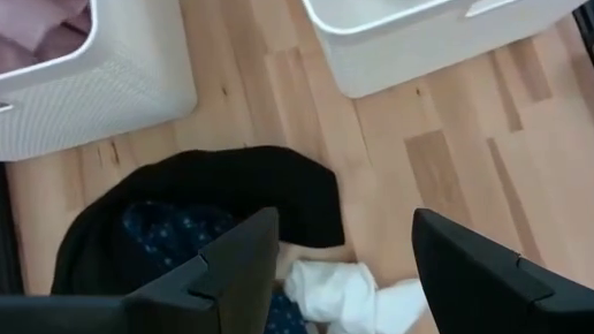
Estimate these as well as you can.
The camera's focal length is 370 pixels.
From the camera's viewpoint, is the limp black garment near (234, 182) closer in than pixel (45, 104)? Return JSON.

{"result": false}

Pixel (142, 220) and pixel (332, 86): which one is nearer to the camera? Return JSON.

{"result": "pixel (142, 220)"}

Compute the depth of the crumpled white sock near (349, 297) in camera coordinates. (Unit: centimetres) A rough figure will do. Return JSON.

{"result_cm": 37}

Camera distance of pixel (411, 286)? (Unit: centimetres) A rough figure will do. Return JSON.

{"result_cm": 39}

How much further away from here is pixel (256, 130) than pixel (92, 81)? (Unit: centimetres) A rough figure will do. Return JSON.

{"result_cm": 16}

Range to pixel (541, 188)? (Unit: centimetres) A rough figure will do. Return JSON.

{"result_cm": 40}

